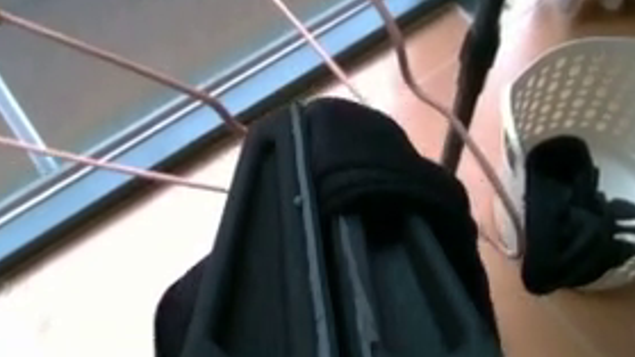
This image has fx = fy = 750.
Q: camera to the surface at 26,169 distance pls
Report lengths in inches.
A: The camera is 54.2 inches from the surface at 26,169.
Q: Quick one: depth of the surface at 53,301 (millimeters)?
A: Approximately 1379 millimeters.
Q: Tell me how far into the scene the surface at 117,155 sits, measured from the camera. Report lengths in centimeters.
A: Maybe 147.2 centimeters.
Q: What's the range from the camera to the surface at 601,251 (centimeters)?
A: I'd say 109.4 centimeters.
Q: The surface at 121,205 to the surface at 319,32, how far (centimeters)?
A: My estimate is 55.9 centimeters.
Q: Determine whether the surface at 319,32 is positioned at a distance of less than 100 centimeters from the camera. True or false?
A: false
